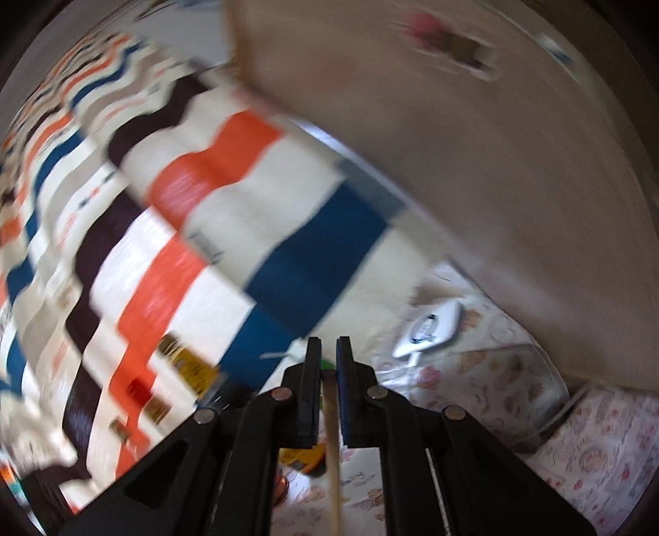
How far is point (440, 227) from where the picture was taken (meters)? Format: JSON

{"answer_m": 0.201}

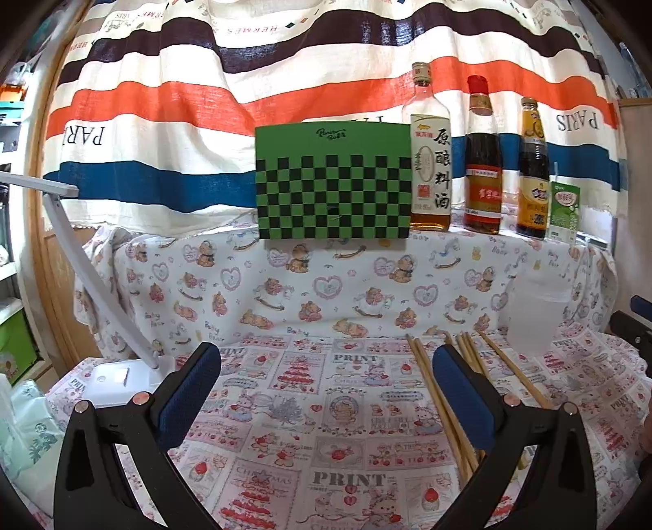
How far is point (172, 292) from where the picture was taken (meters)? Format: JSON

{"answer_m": 0.338}

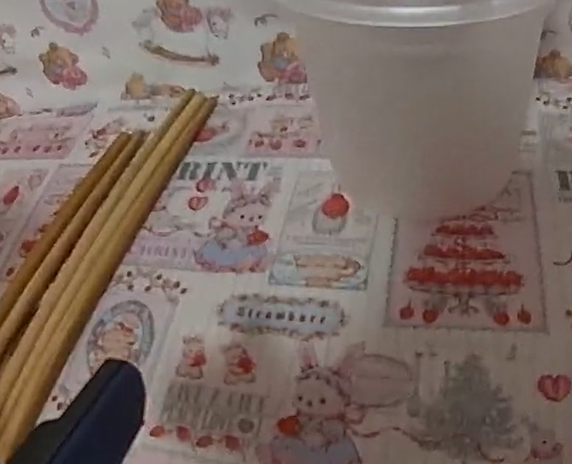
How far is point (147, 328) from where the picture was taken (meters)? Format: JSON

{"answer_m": 0.185}

